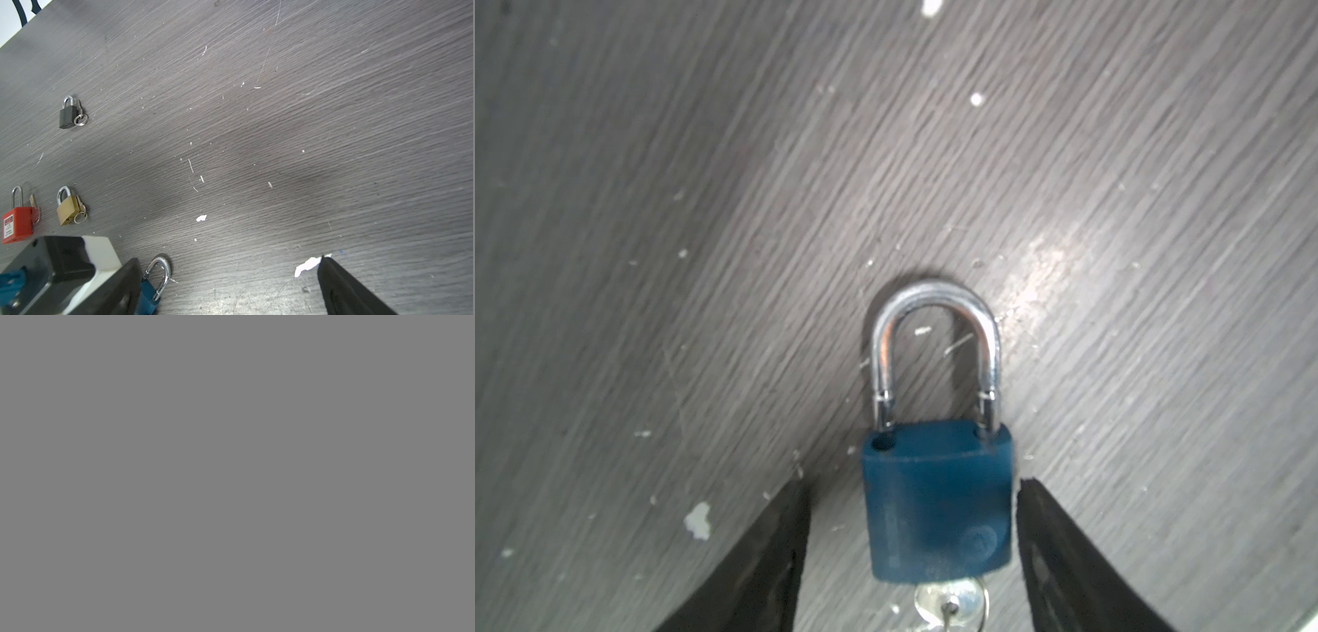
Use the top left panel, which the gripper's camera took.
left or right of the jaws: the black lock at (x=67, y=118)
Easy: left.
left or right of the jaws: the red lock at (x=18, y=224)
Easy: left.
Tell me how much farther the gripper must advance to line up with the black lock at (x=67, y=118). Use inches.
9.2 in.
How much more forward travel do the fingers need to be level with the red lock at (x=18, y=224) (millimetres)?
Close to 160 mm.
